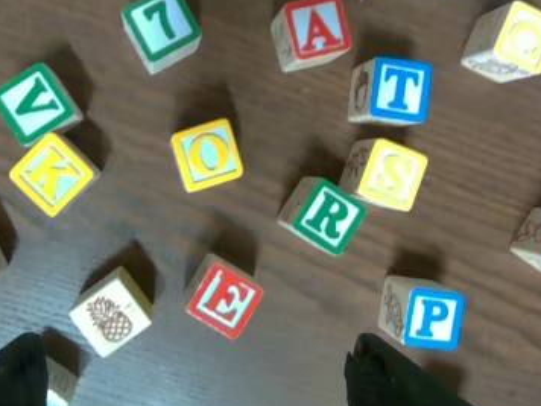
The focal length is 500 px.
camera to the point at column 537, row 69 distance pls
I need it in millimetres. 276 millimeters
Depth to the point at column 81, row 102, please. I need it in millimetres. 251 millimeters
Please report the distance between the lens and the point at column 183, row 98. I need it in millimetres. 264 millimeters
